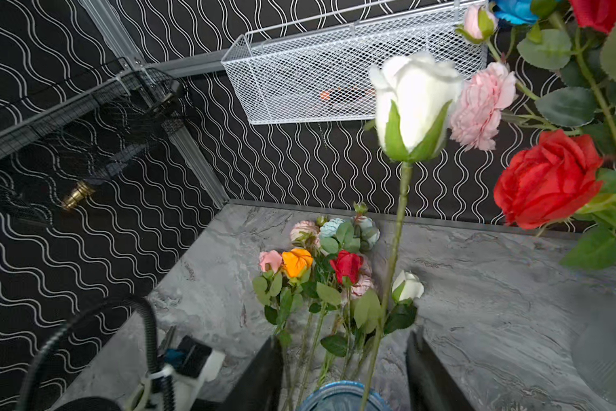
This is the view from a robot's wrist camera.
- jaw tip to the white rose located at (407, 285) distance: 41.6 centimetres
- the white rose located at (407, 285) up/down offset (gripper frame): down 26.3 centimetres
